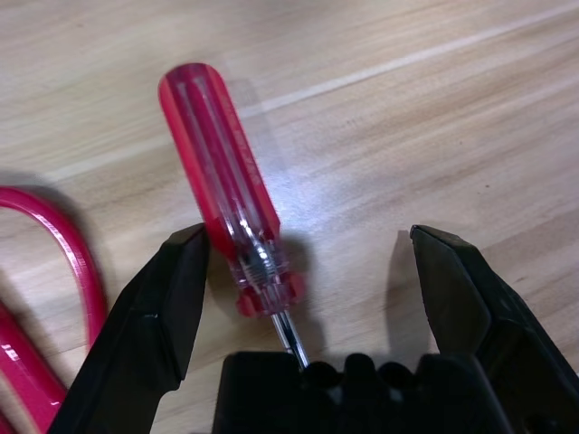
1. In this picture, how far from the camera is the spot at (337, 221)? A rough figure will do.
13 cm
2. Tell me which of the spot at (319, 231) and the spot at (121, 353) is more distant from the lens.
the spot at (319, 231)
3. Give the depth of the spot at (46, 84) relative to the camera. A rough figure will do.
13 cm
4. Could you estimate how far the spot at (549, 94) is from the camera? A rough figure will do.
14 cm
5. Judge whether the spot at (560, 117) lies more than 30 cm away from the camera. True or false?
false
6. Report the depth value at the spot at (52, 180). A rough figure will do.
12 cm
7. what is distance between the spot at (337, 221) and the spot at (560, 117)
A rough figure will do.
10 cm
